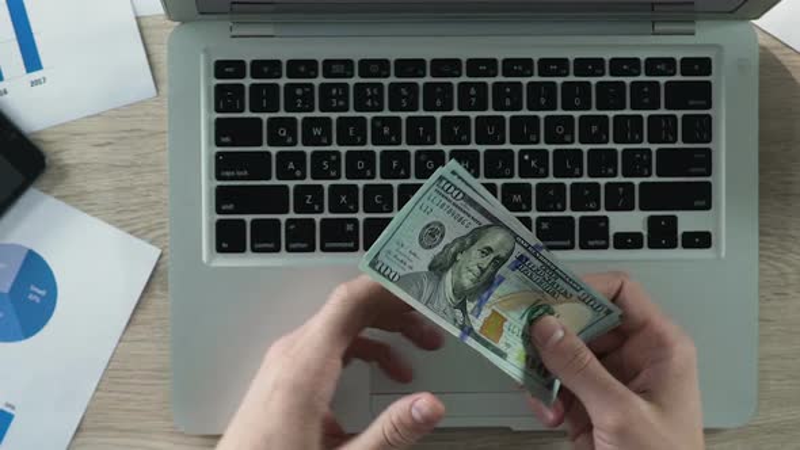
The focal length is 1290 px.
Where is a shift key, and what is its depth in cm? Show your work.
Pixel: (252, 199)
Edges: (217, 199), (288, 199)
Span in the image = 288 - 217 = 71 px
Physical span ≈ 3.8 cm
Depth = focal length · physical span / span in the image = 1290 · 3.8 / 71 = 69.0 cm
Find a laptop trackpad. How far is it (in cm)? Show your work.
Pixel: (445, 372)
Edges: (372, 365), (515, 382)
Span in the image = √((515 - 372)² + (382 - 365)²) = 144 px
Physical span ≈ 8.0 cm
Depth = focal length · physical span / span in the image = 1290 · 8.0 / 144 = 71.7 cm
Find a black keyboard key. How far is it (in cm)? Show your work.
Pixel: (675, 197)
Edges: (639, 197), (711, 194)
Span in the image = √((711 - 639)² + (197 - 194)²) = 72 px
Physical span ≈ 3.9 cm
Depth = focal length · physical span / span in the image = 1290 · 3.9 / 72 = 69.9 cm
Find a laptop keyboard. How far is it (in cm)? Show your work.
Pixel: (473, 117)
Edges: (213, 149), (713, 145)
Span in the image = √((713 - 213)² + (149 - 145)²) = 500 px
Physical span ≈ 27.3 cm
Depth = focal length · physical span / span in the image = 1290 · 27.3 / 500 = 70.4 cm
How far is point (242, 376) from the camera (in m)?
0.713
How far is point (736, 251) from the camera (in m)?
0.710
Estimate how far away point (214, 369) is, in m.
0.712
